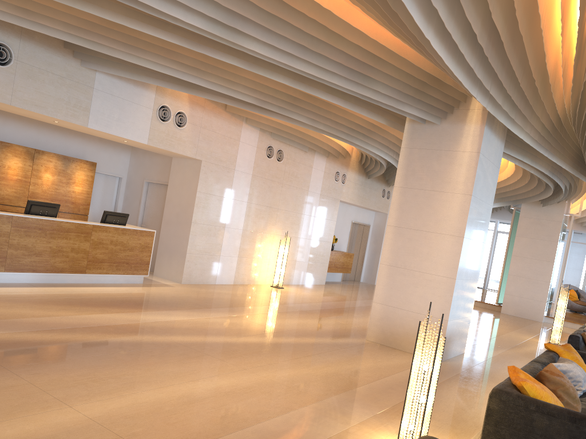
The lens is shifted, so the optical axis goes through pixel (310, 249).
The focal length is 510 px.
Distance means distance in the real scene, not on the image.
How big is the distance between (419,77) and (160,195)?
6.88 meters

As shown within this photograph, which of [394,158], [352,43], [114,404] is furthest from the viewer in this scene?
[394,158]

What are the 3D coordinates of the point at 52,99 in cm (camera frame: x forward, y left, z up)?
(773, 393, 228)

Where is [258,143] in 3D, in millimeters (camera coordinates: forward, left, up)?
(11814, 1202, 2447)

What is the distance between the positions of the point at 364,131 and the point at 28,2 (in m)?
6.06

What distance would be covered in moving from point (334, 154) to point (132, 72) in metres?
7.01

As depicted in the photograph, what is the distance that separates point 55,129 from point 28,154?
3.24 ft

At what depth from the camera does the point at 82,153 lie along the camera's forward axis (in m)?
11.0

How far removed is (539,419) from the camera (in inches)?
154

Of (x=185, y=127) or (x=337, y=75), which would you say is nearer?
(x=337, y=75)

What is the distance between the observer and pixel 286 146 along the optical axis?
12.7 meters

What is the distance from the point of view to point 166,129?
31.4 ft

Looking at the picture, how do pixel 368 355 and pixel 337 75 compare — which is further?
pixel 368 355

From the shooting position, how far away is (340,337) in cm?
801

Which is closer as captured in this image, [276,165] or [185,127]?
[185,127]

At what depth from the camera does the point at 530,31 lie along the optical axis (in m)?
5.29

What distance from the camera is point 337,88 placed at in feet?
22.1

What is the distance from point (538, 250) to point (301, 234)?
7539 millimetres

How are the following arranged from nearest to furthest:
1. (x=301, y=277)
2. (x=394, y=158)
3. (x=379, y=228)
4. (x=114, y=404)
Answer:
1. (x=114, y=404)
2. (x=394, y=158)
3. (x=301, y=277)
4. (x=379, y=228)

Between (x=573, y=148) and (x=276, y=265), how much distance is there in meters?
6.98

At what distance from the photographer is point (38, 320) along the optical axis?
594 cm

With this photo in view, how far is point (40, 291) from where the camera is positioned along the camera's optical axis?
24.5ft

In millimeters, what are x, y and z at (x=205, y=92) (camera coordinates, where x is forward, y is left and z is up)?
(8716, 1811, 2680)
